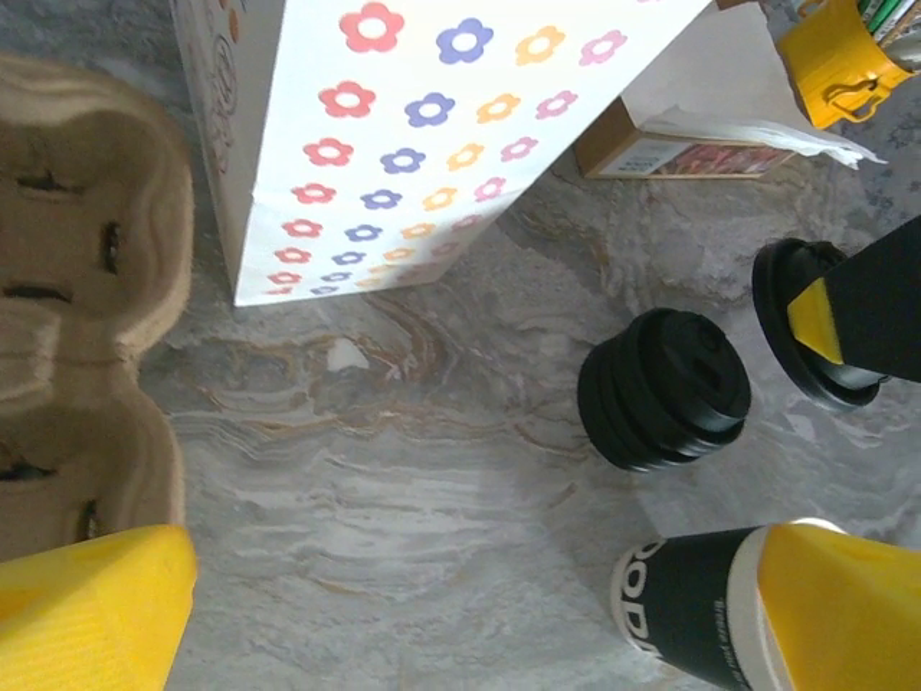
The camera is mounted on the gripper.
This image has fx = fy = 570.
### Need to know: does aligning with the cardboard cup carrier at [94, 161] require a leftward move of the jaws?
yep

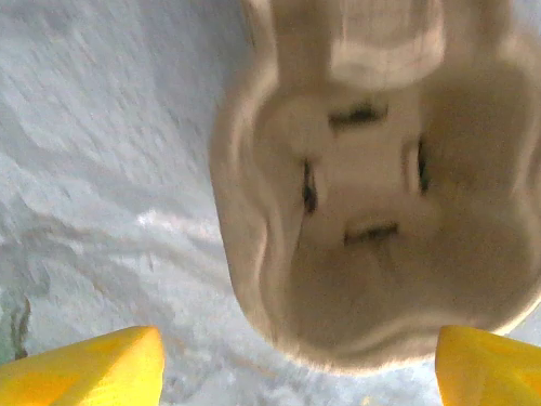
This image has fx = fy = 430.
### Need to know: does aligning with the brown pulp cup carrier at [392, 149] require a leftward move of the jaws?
nope

